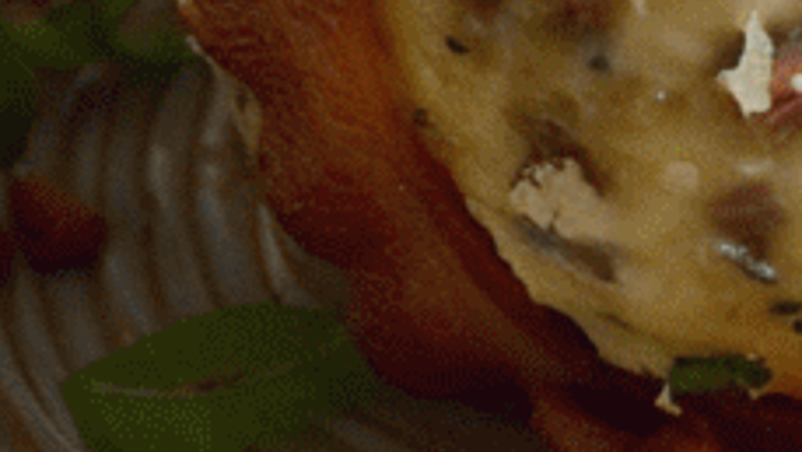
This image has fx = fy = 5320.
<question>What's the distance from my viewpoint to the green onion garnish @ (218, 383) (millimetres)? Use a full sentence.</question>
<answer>The camera is separated from the green onion garnish @ (218, 383) by 427 mm.</answer>
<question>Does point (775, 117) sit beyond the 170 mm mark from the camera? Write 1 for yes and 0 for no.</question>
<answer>1</answer>
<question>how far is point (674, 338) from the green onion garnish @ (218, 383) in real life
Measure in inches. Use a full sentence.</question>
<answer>The segment joining the green onion garnish @ (218, 383) and point (674, 338) has a length of 1.7 in.</answer>
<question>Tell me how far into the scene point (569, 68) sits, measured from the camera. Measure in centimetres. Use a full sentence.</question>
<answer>Relative to the camera, point (569, 68) sits at a depth of 40.2 cm.</answer>
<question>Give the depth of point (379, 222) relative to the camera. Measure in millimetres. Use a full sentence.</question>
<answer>Point (379, 222) is at a depth of 420 mm.</answer>
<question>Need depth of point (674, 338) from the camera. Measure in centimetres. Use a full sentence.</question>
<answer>The estimated depth of point (674, 338) from the camera is 40.7 cm.</answer>
